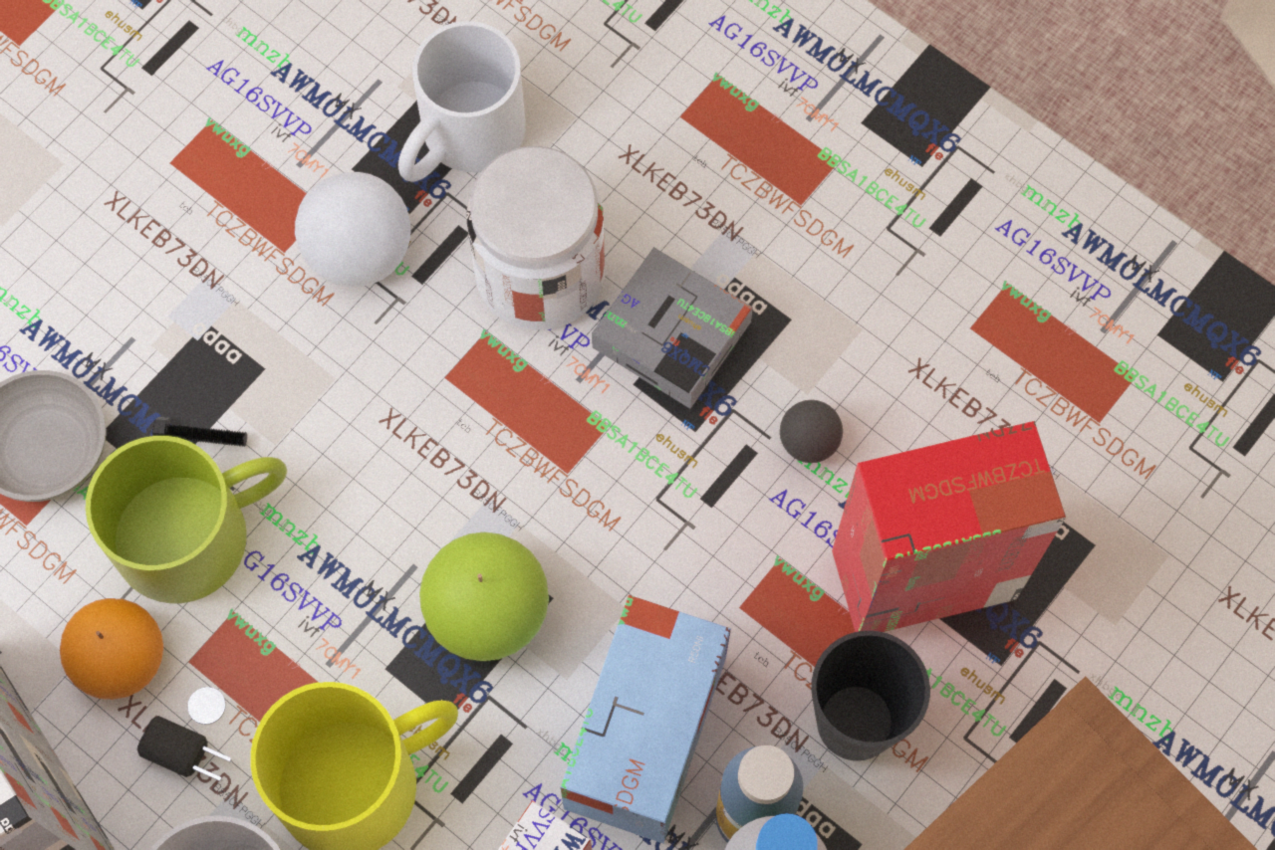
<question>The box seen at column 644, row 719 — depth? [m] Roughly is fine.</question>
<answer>The depth of the box seen at column 644, row 719 is 1.3 meters.</answer>
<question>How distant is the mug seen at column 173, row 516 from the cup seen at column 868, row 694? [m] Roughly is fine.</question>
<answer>As the crow flies, the cup seen at column 868, row 694 to the mug seen at column 173, row 516 is 0.4 meters.</answer>
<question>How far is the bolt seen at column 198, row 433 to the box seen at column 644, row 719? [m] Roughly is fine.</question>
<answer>The bolt seen at column 198, row 433 and the box seen at column 644, row 719 are 0.3 meters apart.</answer>
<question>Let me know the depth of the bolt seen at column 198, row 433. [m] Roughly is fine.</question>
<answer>The distance from the camera to the bolt seen at column 198, row 433 is 1.5 meters.</answer>
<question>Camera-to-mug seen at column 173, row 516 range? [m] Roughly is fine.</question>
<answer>Along the camera's viewing axis, the mug seen at column 173, row 516 is 1.4 meters out.</answer>
